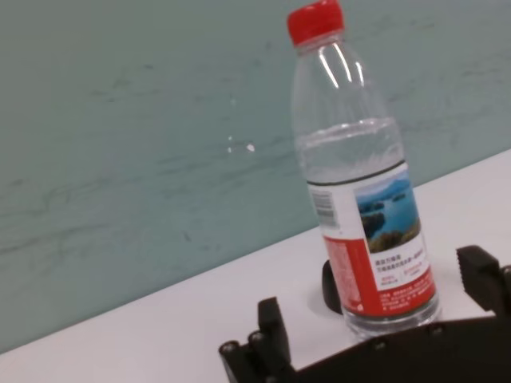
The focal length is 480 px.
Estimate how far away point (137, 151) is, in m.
0.528
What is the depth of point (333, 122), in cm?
27.6
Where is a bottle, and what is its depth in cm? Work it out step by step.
Position in the image: (348, 145)
Edge pixels: (306, 179), (403, 154)
Span in pixels = √((403 - 306)² + (179 - 154)²) = 100 px
True span ≈ 5.9 cm
Depth = focal length · true span / span in pixels = 480 · 5.9 / 100 = 28.3 cm
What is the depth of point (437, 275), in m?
0.410
